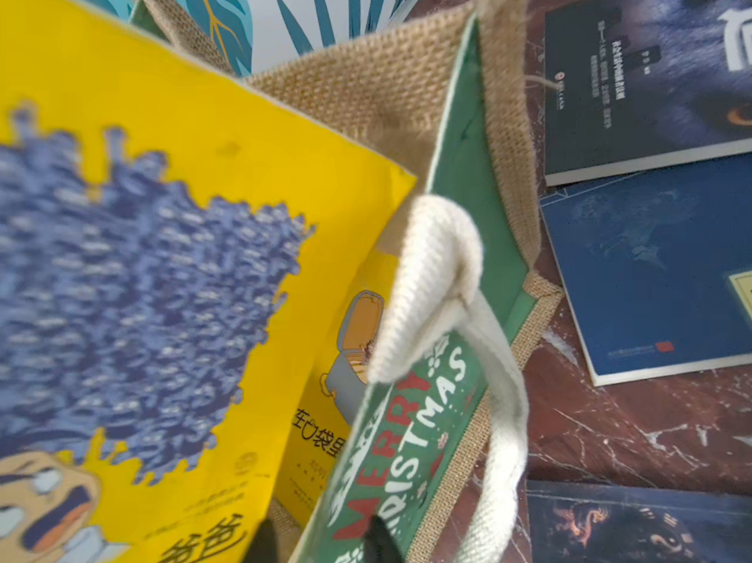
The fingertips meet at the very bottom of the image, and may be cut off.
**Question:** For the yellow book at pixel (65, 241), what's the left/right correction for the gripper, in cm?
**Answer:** left 4.0 centimetres

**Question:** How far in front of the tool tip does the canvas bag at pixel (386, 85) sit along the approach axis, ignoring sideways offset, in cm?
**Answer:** 6.8 centimetres

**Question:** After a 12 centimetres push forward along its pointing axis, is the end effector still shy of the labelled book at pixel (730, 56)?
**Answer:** yes

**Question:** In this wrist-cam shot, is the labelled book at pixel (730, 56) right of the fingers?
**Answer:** yes

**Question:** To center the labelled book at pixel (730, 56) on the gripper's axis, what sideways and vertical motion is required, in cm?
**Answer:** right 25.3 centimetres and up 10.8 centimetres

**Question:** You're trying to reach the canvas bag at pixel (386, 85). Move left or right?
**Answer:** right

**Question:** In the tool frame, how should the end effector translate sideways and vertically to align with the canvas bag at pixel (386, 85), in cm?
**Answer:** right 1.8 centimetres and up 9.0 centimetres

